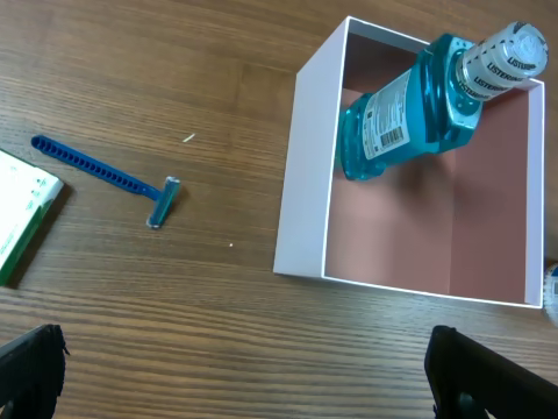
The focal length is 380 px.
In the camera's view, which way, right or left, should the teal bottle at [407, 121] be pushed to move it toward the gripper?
Left.

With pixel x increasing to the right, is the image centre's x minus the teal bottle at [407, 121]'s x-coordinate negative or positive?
Negative.

